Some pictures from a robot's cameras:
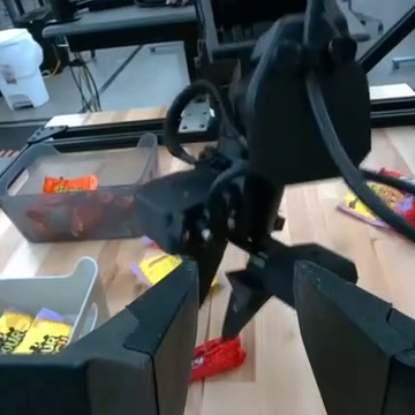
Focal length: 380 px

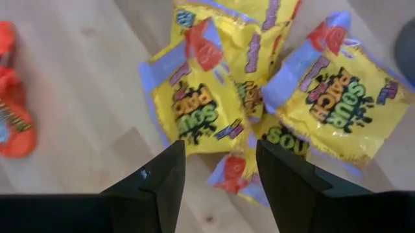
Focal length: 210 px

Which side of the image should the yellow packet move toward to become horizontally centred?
left
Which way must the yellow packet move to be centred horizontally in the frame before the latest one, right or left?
right
